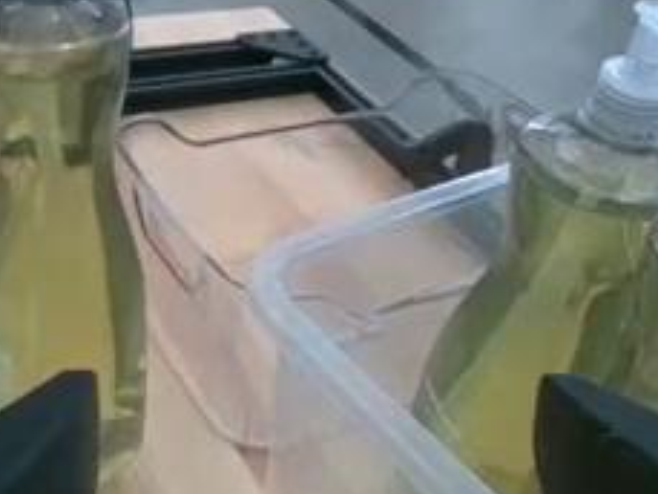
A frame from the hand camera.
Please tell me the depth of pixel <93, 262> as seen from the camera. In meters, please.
0.339

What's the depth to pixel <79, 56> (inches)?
11.6

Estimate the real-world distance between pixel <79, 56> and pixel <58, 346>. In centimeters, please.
11.4

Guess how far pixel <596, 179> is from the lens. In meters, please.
0.309

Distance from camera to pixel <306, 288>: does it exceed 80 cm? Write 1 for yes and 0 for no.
0

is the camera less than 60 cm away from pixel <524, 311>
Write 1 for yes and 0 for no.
1

